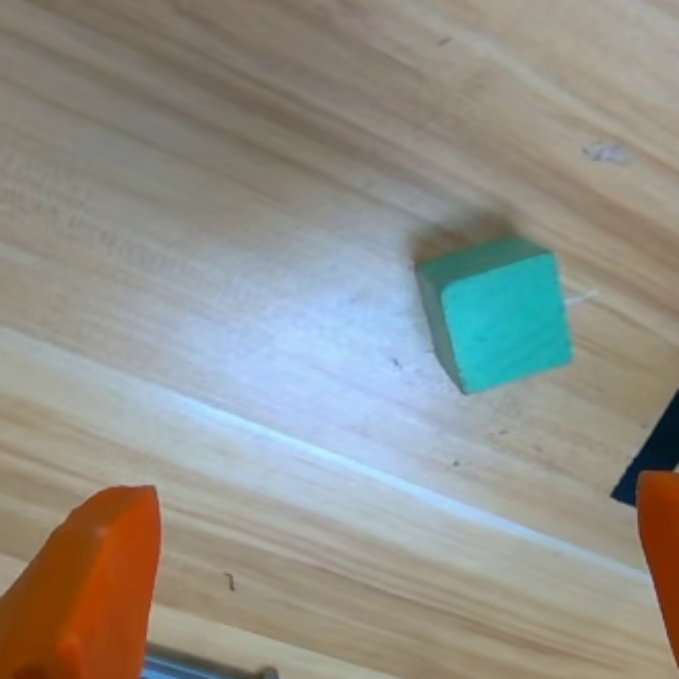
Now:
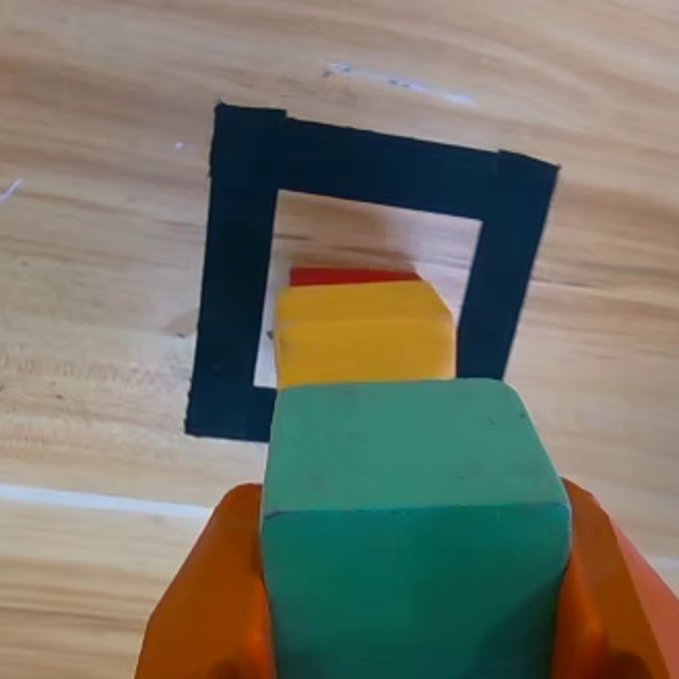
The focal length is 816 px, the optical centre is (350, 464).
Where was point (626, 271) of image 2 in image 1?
out of view
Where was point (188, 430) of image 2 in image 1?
[613, 494]
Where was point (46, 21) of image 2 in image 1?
[666, 195]
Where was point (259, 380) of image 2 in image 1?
[678, 469]
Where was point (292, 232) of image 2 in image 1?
out of view
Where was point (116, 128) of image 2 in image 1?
[674, 276]
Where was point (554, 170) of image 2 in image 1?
out of view
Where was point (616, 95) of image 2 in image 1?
out of view
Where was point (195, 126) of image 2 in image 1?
out of view
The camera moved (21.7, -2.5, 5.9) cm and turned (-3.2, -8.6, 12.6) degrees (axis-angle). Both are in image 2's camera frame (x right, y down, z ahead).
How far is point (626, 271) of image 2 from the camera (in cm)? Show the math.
Match in image 1: out of view, so can't triangulate
Depth by eye ≈ 25.8 cm
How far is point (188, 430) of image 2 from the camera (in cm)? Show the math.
Match in image 1: (613, 494)
Lens distortion: small
With the camera's turn undone = (613, 494) rotated by (3.2, 8.6, -12.6) degrees = (751, 373)
Shift in x = 751 − 188 = 563 px
Pixels from centre = 751 − 350 = 401 px
Depth = (focal length × move right − pixels from centre × move ahead) / shift = (816 × 21.7 − 401 × 5.9) / 563 = (17707.2 − 2365.9) / 563 = 15341.3 / 563 = 27.2 cm
